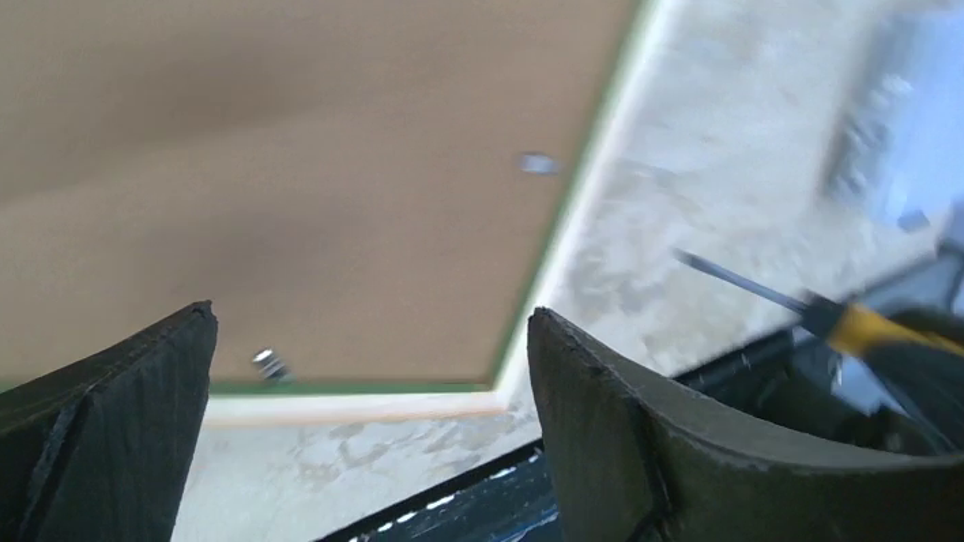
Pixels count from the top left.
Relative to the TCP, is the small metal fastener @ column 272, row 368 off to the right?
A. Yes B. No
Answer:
B
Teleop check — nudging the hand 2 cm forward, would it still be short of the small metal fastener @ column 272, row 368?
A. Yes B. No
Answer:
A
